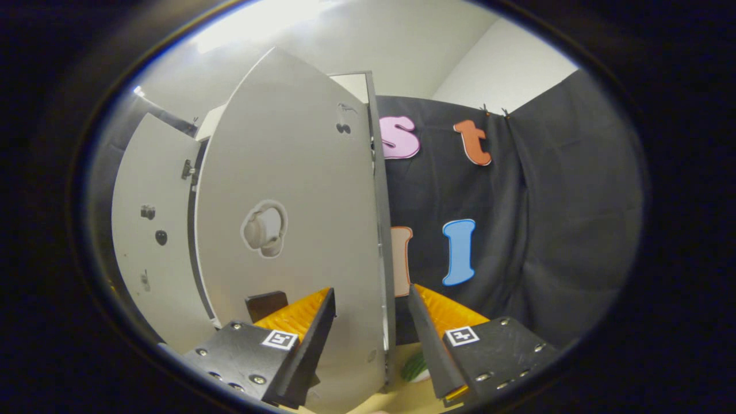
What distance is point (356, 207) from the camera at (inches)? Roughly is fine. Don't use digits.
ten inches
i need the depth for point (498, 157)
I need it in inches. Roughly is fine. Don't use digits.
twenty-eight inches
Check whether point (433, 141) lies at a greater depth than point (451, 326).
yes
